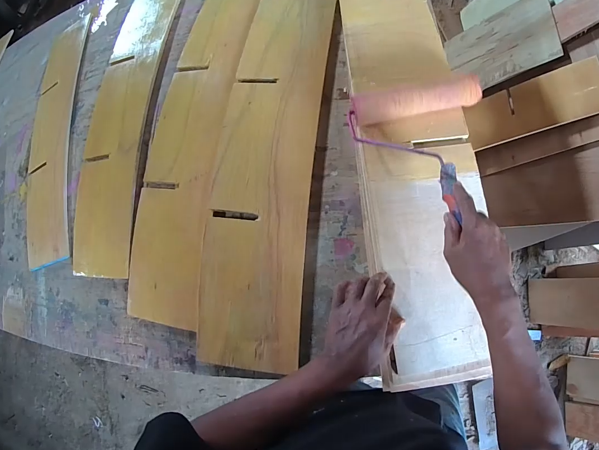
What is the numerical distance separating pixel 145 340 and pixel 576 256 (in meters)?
1.645

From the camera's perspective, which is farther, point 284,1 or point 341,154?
point 284,1

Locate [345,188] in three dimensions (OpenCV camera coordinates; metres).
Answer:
(0.087, -0.070, 0.648)

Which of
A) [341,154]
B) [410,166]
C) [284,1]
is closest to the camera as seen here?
[410,166]

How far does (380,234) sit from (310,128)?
0.265 metres

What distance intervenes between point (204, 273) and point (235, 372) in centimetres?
20.1

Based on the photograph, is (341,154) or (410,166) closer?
(410,166)

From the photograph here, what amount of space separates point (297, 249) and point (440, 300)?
26.7cm

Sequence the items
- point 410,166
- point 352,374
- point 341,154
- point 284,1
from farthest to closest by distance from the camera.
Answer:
point 284,1 > point 341,154 > point 410,166 > point 352,374

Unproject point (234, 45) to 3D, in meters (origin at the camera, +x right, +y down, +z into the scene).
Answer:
(-0.172, -0.416, 0.731)

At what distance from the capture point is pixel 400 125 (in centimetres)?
57.5

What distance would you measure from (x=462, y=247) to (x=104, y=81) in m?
0.978

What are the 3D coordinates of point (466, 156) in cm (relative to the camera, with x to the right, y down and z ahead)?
(29.4, -12.1, 55.1)

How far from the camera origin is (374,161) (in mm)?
575

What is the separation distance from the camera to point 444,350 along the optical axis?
19.62 inches

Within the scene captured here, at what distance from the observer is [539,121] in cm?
93.6

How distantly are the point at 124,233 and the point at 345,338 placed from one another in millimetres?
542

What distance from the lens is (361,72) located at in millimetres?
613

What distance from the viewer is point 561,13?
80.8 cm

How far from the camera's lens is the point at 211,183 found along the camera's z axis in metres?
0.673

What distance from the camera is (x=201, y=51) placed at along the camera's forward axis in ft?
2.478

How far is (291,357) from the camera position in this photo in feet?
1.973
